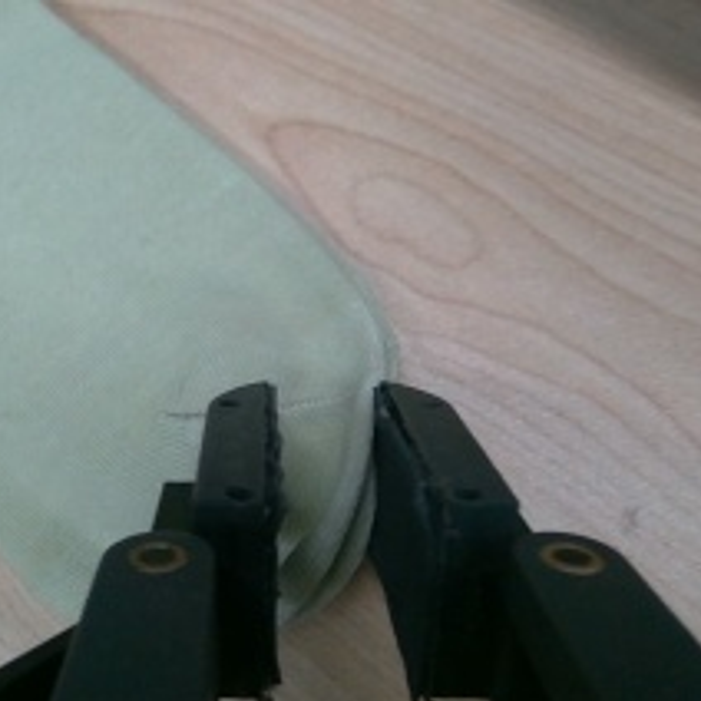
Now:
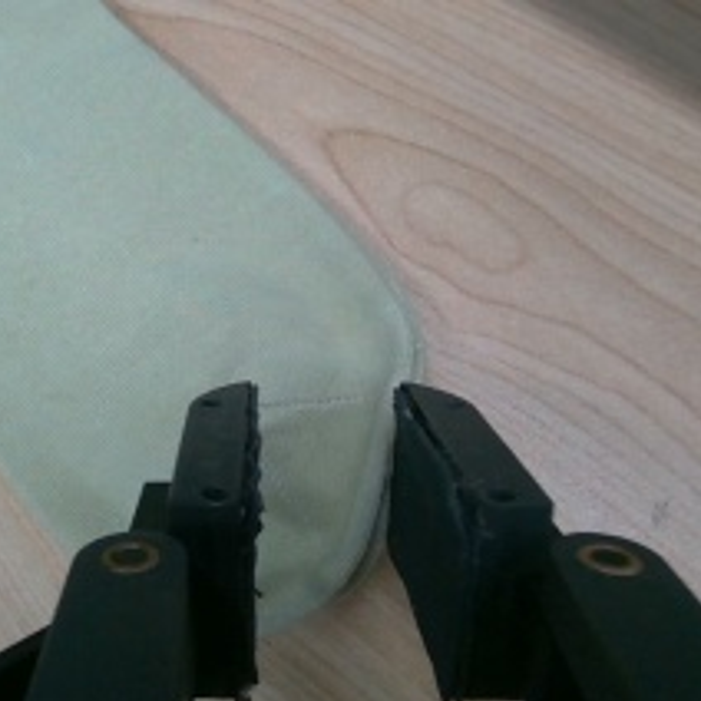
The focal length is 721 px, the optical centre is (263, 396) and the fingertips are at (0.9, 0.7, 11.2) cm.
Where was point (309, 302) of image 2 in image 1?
[265, 302]
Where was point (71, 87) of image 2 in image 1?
[9, 88]
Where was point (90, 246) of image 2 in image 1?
[36, 254]
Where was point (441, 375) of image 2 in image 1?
[405, 376]
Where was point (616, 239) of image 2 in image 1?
[577, 228]
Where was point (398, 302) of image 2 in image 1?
[363, 298]
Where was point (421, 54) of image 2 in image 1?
[367, 38]
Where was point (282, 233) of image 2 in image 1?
[235, 229]
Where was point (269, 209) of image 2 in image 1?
[220, 205]
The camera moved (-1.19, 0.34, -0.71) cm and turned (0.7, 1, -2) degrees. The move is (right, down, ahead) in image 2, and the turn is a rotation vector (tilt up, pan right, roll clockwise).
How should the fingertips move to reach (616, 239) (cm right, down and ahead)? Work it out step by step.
In image 1: (577, 228)
Lens distortion: small
Without the rotation = (577, 228) rotated by (-0.7, -1, 2) degrees = (567, 249)
Shift in x = 567 − 616 = -49 px
Pixels from centre = 567 − 263 = 304 px
Depth = (focal length × move right − pixels from centre × move ahead) / shift = (721 × (-1.19) − 304 × (-0.71)) / (-49) = (-857.99 − (-215.84)) / (-49) = -642.15 / (-49) = 13.1 cm
Right of the camera = (x − centre x) × depth / focal length = (616 − 263) × 13.1 / 721 = 6.4 cm
Down from the camera = (y − centre y) × depth / focal length = (239 − 396) × 13.1 / 721 = -2.9 cm
Offset = (right, down, depth) − fingertips = (6.4, -2.9, 13.1) − (0.9, 0.7, 11.2) = (5.5, -3.6, 1.9) cm
Between the fingers? no
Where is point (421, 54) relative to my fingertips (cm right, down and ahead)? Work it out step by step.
In image 1: (367, 38)
Lens distortion: small
Without the rotation = (367, 38) rotated by (-0.7, -1, 2) degrees = (366, 53)
Shift in x = 366 − 421 = -55 px
Pixels from centre = 366 − 263 = 103 px
Depth = (focal length × move right − pixels from centre × move ahead) / shift = (721 × (-1.19) − 103 × (-0.71)) / (-55) = (-857.99 − (-73.13)) / (-55) = -784.86 / (-55) = 14.3 cm
Right of the camera = (x − centre x) × depth / focal length = (421 − 263) × 14.3 / 721 = 3.1 cm
Down from the camera = (y − centre y) × depth / focal length = (54 − 396) × 14.3 / 721 = -6.8 cm
Offset = (right, down, depth) − fingertips = (3.1, -6.8, 14.3) − (0.9, 0.7, 11.2) = (2.2, -7.5, 3.1) cm
Between the fingers? no
